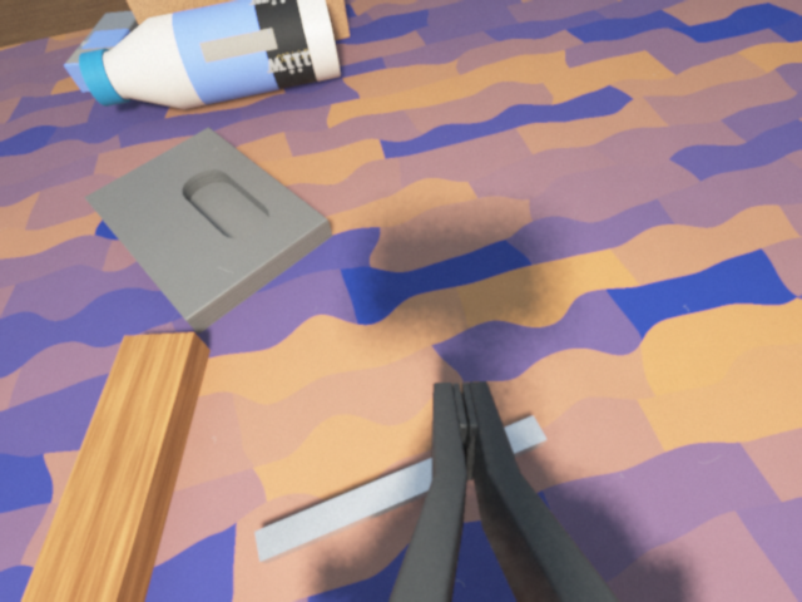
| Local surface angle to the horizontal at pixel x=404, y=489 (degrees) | 0 |
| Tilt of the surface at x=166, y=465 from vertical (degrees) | 0 |
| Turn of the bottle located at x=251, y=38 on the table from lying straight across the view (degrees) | 13 |
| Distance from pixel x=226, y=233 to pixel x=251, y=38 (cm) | 12 |
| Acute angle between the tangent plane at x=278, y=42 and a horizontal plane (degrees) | 65 |
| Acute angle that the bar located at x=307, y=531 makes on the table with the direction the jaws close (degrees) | 20 |
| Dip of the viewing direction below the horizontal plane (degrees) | 55 |
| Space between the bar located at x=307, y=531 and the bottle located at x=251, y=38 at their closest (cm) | 23 |
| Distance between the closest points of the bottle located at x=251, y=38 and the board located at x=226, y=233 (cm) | 3 |
